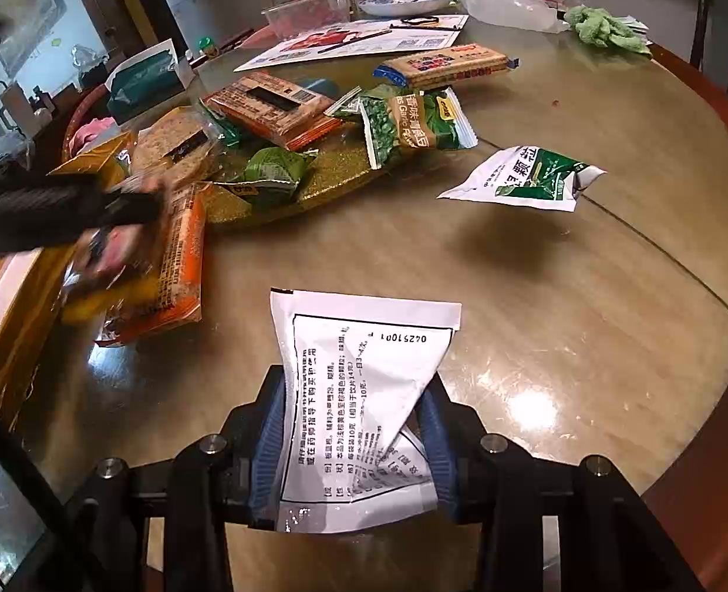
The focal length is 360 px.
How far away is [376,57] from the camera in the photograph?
0.348 meters

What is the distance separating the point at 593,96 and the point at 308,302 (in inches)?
13.31

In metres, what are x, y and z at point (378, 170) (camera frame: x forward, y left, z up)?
(0.226, -0.010, 0.081)

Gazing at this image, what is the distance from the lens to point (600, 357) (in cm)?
14.0

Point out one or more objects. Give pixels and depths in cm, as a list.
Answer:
- white sachet (361, 391): 10.6 cm

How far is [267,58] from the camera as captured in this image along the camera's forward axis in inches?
17.17

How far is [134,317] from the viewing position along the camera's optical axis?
0.506ft

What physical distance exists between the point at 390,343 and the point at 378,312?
0.011m

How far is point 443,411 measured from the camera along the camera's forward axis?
9.4 centimetres

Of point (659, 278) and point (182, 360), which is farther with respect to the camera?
point (182, 360)

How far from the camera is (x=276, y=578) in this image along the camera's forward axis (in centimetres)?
11.6

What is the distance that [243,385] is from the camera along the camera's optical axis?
0.175 metres

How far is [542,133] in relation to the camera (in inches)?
9.37

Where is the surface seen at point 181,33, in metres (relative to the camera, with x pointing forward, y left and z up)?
(1.291, 0.911, 1.315)

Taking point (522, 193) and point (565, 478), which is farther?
point (522, 193)

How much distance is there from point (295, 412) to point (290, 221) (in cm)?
16.0

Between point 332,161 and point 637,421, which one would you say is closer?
point 637,421

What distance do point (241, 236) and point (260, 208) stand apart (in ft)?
0.095
